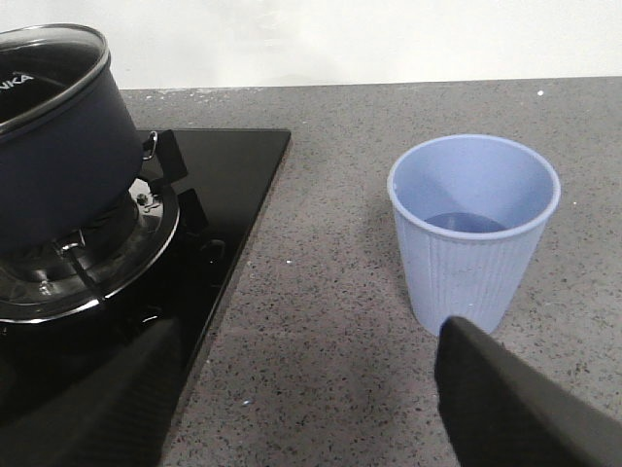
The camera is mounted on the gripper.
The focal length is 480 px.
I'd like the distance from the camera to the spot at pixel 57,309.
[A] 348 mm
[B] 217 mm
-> [A]
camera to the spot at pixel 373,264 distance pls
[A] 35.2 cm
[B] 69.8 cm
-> [A]
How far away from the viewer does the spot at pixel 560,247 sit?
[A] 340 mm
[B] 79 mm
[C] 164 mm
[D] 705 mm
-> [A]
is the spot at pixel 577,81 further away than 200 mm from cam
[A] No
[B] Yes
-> [B]
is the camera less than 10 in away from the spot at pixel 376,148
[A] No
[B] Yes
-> [A]
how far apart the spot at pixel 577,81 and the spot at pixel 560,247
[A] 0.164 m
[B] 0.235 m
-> [B]
